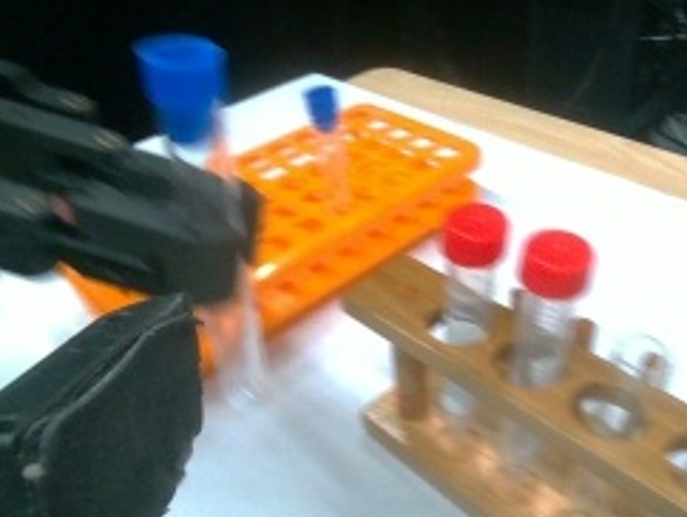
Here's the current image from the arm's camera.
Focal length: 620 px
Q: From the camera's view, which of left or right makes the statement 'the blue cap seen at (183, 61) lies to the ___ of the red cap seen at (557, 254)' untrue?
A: right
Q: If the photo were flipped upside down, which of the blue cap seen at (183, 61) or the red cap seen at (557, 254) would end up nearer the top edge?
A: the red cap
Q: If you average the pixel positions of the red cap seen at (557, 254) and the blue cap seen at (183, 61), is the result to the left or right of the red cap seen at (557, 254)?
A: left
